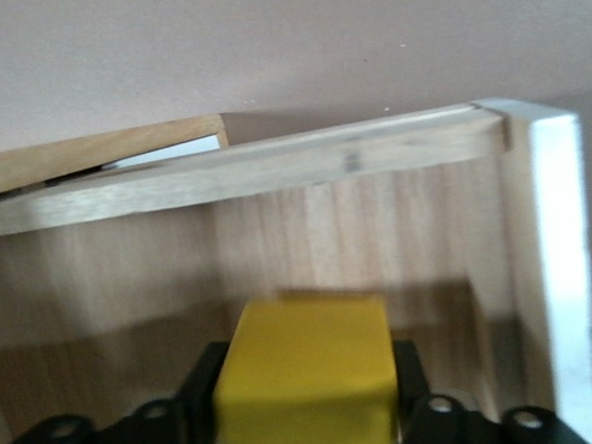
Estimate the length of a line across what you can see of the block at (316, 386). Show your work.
Real span ≈ 4.6 cm
Edge pixels: (215, 386), (397, 386)
Apparent span = 397 - 215 = 182 px
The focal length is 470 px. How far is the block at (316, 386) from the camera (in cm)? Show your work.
Distance = focal length × real span / apparent span = 470 × 4.6 / 182 = 11.9 cm
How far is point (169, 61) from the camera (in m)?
0.29
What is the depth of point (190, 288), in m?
0.17
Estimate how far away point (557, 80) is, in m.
0.26
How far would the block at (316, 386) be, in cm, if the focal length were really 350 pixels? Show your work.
Distance = focal length × real span / apparent span = 350 × 4.6 / 182 = 8.8 cm
